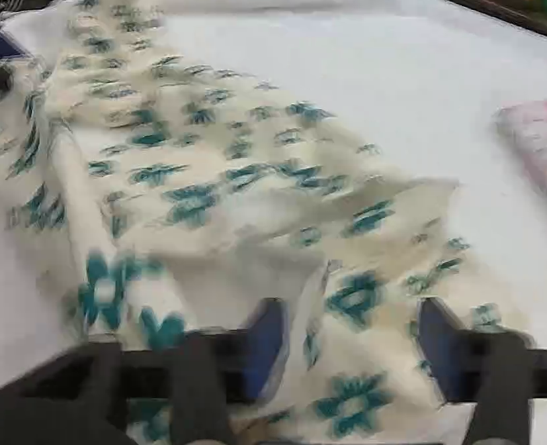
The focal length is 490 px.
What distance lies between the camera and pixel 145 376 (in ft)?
0.283

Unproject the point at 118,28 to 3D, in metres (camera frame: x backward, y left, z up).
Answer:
(-0.408, 0.145, 0.171)

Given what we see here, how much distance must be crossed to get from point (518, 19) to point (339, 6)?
25.9 centimetres

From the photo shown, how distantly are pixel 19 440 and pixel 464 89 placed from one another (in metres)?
0.418

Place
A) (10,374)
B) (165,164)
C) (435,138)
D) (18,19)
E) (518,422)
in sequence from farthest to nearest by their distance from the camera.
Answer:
(18,19) → (435,138) → (165,164) → (10,374) → (518,422)

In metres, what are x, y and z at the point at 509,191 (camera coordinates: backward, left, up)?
(-0.295, -0.153, 0.019)

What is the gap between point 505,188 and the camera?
11.73 inches

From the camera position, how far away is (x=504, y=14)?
22.65 inches

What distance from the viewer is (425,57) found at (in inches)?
17.31

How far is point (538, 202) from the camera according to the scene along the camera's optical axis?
28.7 centimetres

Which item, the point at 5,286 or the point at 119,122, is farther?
the point at 119,122

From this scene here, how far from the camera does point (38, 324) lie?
0.217 m

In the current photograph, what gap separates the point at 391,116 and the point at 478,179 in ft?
0.289

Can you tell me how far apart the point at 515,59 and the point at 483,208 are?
25.8cm

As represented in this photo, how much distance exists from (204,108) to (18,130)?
127 millimetres

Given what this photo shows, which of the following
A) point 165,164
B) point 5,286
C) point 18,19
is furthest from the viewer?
point 18,19

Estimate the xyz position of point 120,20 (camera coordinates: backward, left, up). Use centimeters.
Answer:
(-41.2, 14.6, 18.1)

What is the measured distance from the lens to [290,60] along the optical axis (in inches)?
16.67

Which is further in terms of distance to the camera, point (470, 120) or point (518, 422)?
point (470, 120)

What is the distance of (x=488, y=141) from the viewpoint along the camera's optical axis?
33.8 cm

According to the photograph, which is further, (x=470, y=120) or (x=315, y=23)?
(x=315, y=23)

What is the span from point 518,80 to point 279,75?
22.7 cm

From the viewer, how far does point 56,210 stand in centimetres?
23.5
